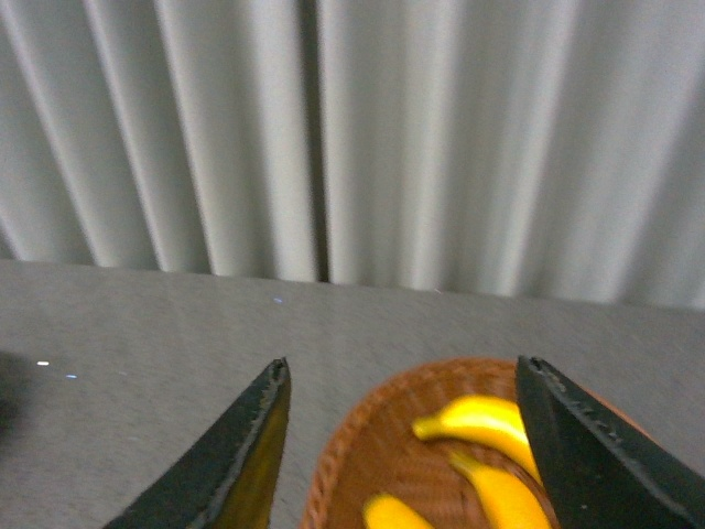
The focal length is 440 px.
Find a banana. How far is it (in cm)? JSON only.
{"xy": [510, 506], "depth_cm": 30.8}
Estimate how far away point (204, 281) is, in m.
0.625
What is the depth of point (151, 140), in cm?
55.2
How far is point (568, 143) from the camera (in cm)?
49.7
